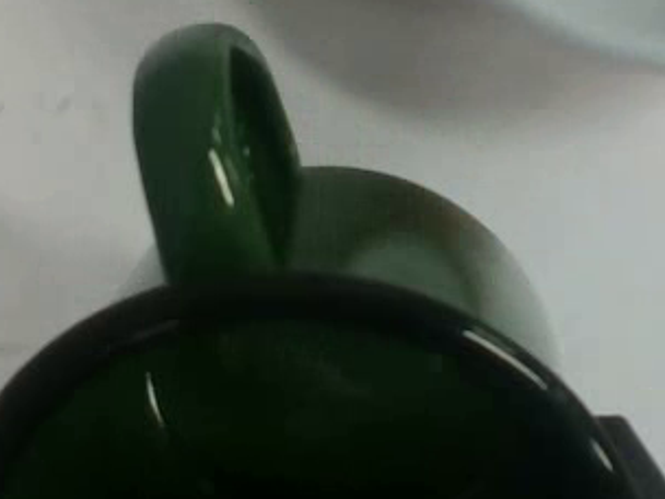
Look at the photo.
lens-to-point (x=545, y=145) distance	0.339 metres
point-to-point distance point (x=429, y=99)–point (x=545, y=145)	0.032 metres
point (x=447, y=5)–point (x=42, y=178) distance	0.112 metres
lens-to-point (x=447, y=5) distance	0.338 metres
measured distance point (x=456, y=29) to point (x=342, y=51)	0.030 metres
point (x=456, y=29) depth estimate	0.338 metres
